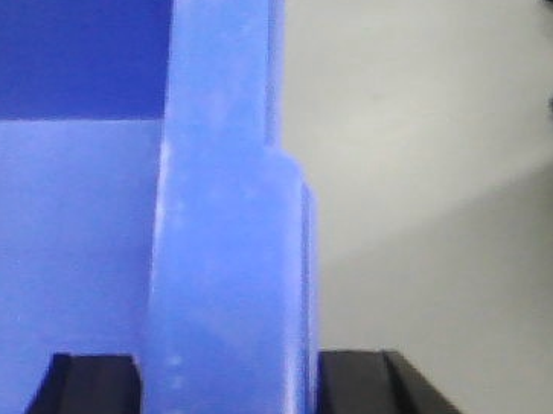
Measured from the camera, the point at (x=512, y=306) is 4.2 feet away.
The estimated depth of the point at (x=524, y=359) from the camera is 4.1 feet.
With the point at (x=206, y=204) set to zero depth, the point at (x=494, y=230) sits at 4.1 feet.
The camera is separated from the point at (x=22, y=99) by 0.9 feet.
Ranking the point at (x=28, y=326) and the point at (x=384, y=52) by depth, the farther comes out as the point at (x=384, y=52).
